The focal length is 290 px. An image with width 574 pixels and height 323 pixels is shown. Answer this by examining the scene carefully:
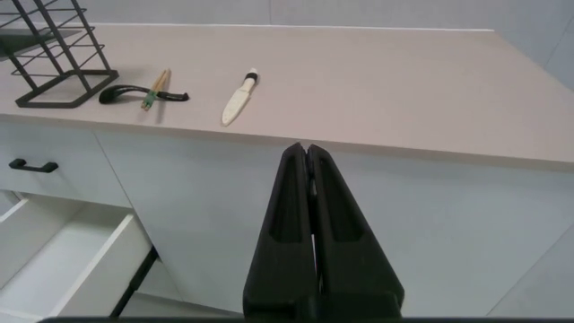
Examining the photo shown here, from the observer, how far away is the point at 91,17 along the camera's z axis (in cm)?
104.3

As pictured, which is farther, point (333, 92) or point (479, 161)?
point (333, 92)

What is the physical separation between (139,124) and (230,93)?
0.168m

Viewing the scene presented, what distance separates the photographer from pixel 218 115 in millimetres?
490

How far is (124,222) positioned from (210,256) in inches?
8.57

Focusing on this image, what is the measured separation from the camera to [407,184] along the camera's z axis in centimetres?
47.1

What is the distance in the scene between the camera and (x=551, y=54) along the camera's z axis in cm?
86.6

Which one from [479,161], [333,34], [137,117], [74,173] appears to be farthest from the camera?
[333,34]

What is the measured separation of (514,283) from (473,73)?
0.440 metres

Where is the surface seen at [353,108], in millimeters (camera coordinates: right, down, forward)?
(123, -95, 498)

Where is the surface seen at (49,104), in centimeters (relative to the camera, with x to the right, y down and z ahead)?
(-42.5, -11.0, 53.5)

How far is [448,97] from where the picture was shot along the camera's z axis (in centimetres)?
52.4

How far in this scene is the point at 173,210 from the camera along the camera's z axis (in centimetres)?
63.7

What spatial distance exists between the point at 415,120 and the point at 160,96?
0.446 metres

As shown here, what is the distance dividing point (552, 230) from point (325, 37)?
2.173ft

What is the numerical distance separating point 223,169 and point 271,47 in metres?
0.399

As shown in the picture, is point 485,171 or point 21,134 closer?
point 485,171

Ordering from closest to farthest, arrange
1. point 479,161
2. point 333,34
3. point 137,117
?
point 479,161 < point 137,117 < point 333,34

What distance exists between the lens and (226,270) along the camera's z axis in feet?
2.516

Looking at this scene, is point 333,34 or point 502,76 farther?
point 333,34

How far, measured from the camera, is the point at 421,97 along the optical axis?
0.525 m

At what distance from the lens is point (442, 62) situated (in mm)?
656

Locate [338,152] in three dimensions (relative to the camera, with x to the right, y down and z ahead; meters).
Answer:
(0.085, -0.017, 0.436)
